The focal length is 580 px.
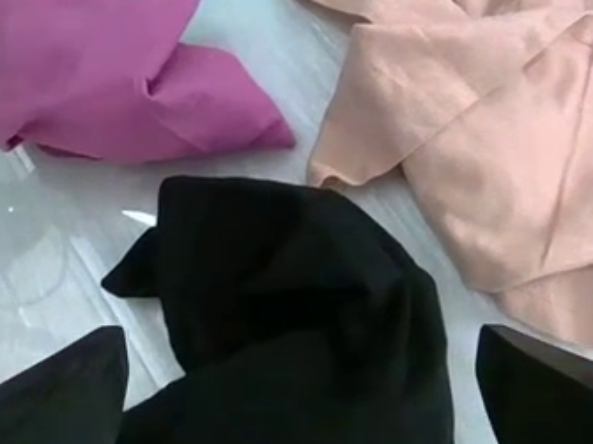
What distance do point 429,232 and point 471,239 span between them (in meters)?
0.026

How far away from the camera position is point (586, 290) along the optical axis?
0.902 feet

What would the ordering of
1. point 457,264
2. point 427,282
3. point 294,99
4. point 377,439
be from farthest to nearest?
point 294,99 > point 457,264 > point 427,282 > point 377,439

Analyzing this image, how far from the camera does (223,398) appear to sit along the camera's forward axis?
9.34 inches

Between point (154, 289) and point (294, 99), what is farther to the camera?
point (294, 99)

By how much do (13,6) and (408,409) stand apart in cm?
31.6

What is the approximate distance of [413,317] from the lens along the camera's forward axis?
0.243 meters

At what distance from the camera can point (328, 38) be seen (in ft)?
1.177

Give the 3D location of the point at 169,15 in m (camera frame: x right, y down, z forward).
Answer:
(-0.070, -0.113, 0.314)

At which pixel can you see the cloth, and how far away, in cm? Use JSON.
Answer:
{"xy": [294, 356], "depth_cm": 23.9}

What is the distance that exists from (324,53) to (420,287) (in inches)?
6.69

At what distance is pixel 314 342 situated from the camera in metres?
0.244

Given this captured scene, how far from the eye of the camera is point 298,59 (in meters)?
0.356

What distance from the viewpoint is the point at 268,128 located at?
0.317 metres

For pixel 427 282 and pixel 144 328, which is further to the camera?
pixel 144 328

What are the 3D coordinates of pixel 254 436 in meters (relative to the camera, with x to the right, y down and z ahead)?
(-0.018, 0.089, 0.232)

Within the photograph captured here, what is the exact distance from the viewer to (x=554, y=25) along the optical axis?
284mm

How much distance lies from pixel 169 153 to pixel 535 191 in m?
0.183
